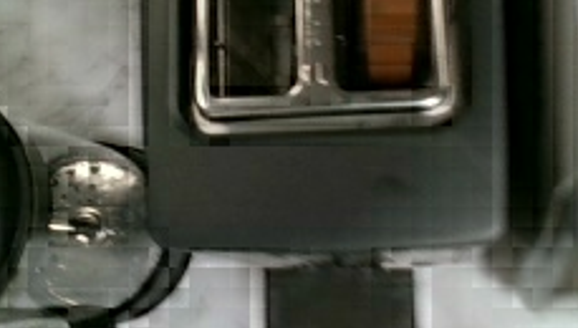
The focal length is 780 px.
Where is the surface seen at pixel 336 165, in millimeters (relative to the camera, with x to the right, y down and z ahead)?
(17, 0, 275)

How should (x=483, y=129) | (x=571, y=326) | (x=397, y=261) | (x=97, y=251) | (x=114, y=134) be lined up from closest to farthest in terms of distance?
(x=483, y=129) → (x=397, y=261) → (x=97, y=251) → (x=571, y=326) → (x=114, y=134)

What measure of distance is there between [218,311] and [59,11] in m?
0.222

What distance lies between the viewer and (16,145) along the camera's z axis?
0.964 feet

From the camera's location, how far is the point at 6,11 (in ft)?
1.702

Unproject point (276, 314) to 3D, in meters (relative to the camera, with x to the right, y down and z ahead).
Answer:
(-0.005, 0.059, 0.312)

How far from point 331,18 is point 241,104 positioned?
0.151ft

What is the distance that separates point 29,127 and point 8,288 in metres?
0.071

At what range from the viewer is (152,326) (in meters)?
0.466

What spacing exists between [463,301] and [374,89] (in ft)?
0.635

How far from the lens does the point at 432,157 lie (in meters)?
0.268

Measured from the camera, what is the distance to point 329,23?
28.2cm

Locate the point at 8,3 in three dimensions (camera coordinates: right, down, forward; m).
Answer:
(-0.186, -0.107, 0.519)

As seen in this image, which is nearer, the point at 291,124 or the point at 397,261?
the point at 291,124

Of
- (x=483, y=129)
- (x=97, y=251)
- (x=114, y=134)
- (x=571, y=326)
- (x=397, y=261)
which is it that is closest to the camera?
(x=483, y=129)

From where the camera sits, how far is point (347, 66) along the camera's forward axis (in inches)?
11.48

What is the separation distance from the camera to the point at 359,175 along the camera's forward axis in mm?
273

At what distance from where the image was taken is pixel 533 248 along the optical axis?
1.015 ft

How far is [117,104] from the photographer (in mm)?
493

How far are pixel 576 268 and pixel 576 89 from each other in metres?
0.063

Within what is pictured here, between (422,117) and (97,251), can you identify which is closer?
(422,117)

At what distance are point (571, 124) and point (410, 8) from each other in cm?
6.4

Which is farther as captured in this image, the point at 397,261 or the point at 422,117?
the point at 397,261
